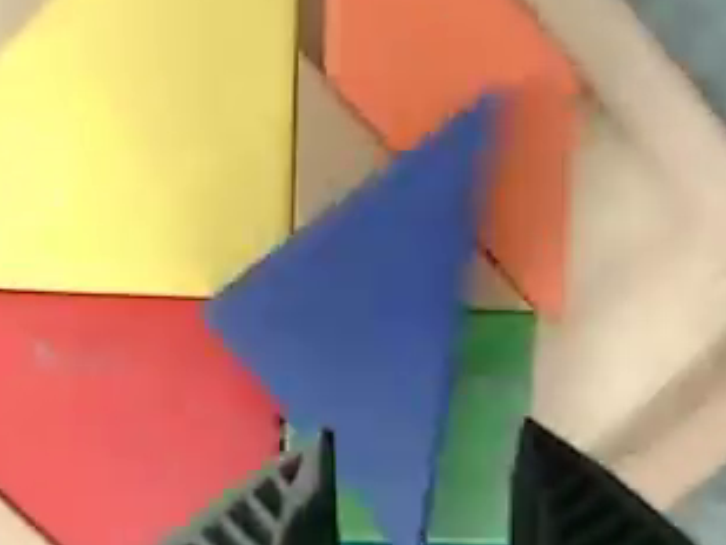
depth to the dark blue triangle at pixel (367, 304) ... 12.9cm
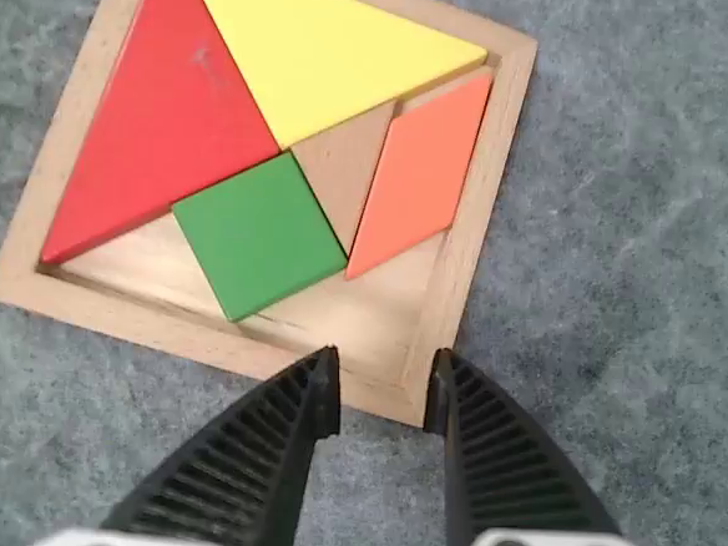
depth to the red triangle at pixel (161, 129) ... 16.1cm
